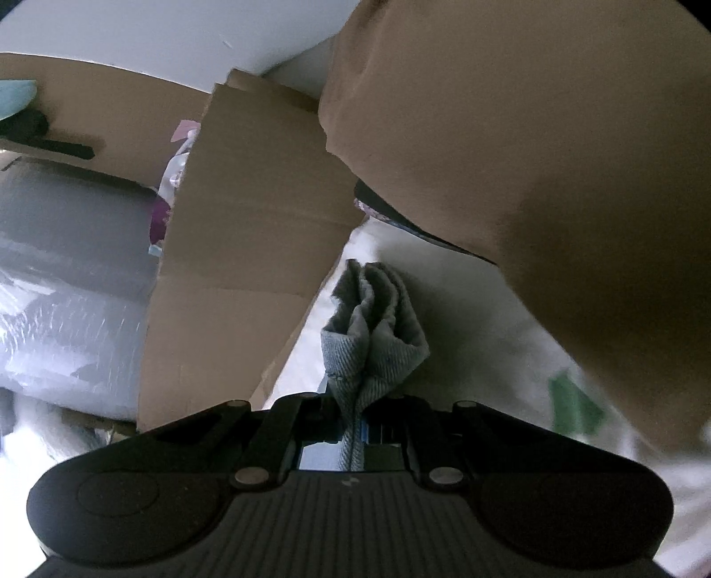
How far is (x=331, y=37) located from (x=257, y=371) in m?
0.515

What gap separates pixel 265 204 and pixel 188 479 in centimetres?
32.8

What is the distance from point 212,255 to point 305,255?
116 millimetres

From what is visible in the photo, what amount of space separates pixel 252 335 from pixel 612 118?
1.628 ft

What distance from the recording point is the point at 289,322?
48.7 cm

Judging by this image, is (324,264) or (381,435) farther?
(324,264)

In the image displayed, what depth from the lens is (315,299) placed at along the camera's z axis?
45.7 cm

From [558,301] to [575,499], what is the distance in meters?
0.097

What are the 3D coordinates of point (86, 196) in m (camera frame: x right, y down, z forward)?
(-0.532, -0.205, 0.453)

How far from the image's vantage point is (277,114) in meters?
0.270

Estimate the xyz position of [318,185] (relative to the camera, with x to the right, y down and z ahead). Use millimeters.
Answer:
(-45, -128, 345)

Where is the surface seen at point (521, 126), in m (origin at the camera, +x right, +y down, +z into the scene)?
(0.070, -0.076, 0.116)

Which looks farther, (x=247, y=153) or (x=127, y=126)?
(x=127, y=126)

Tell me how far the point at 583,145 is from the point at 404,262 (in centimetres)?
21.6

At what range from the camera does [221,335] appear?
0.469 meters

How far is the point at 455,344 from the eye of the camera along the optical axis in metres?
0.245

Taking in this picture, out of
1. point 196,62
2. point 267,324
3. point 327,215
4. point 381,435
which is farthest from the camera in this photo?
point 267,324

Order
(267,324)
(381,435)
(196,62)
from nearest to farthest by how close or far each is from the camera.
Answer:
(381,435)
(196,62)
(267,324)

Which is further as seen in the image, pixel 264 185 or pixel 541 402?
pixel 264 185

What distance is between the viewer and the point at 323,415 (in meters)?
0.096

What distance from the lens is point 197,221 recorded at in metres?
0.322

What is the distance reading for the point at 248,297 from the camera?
1.414 feet

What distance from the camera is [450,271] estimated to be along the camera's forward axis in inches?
10.32
